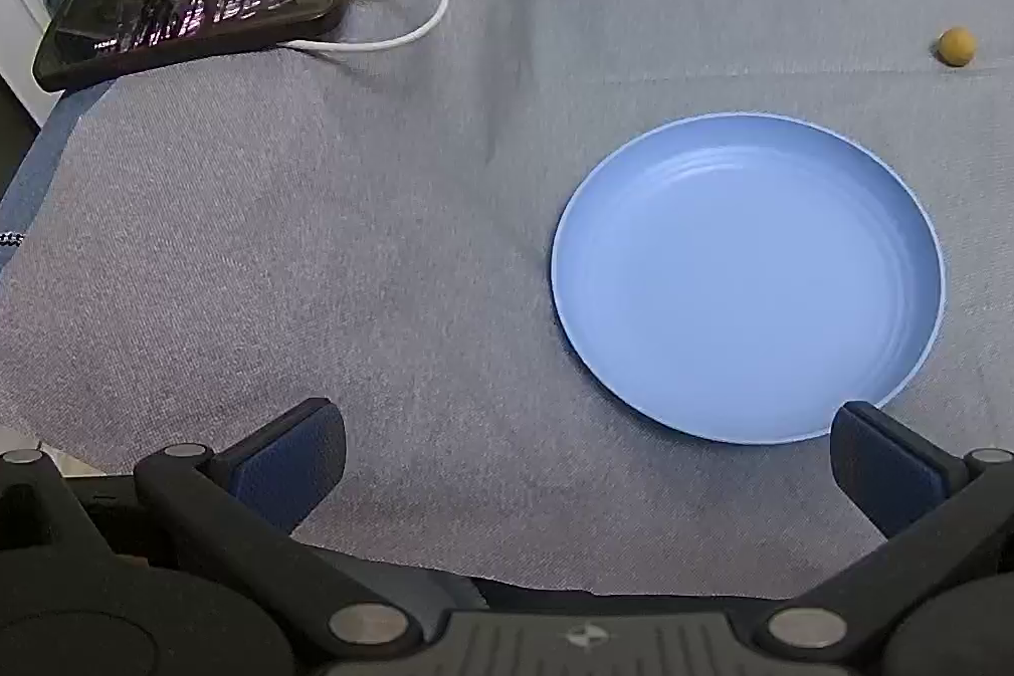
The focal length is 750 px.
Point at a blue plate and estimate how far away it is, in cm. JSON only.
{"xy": [745, 268], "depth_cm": 38.6}
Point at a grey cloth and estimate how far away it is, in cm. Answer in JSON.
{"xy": [253, 232], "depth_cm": 25.9}
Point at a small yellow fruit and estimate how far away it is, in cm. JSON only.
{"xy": [957, 46], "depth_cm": 47.0}
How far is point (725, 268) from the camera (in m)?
0.387
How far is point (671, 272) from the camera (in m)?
0.386
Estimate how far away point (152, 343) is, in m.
0.223
